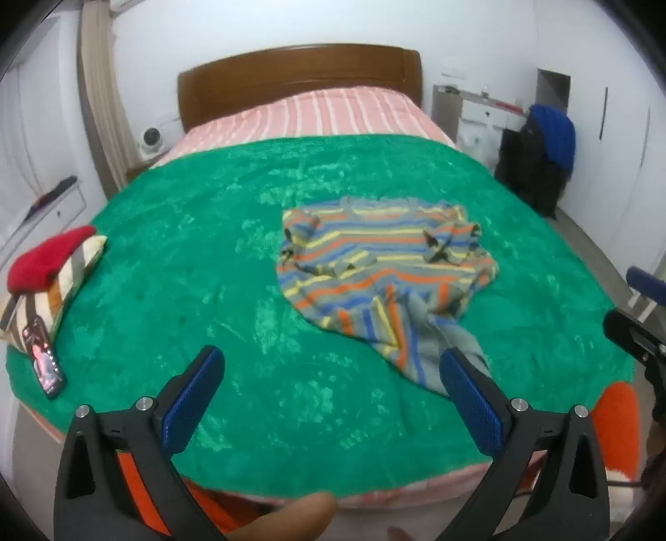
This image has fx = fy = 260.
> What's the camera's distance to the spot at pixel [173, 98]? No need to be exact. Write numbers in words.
One hundred thirty-nine centimetres.
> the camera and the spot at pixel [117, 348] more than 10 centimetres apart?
Yes.
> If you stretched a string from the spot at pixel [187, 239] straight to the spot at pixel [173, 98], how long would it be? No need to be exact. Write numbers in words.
One hundred eighty-eight centimetres.
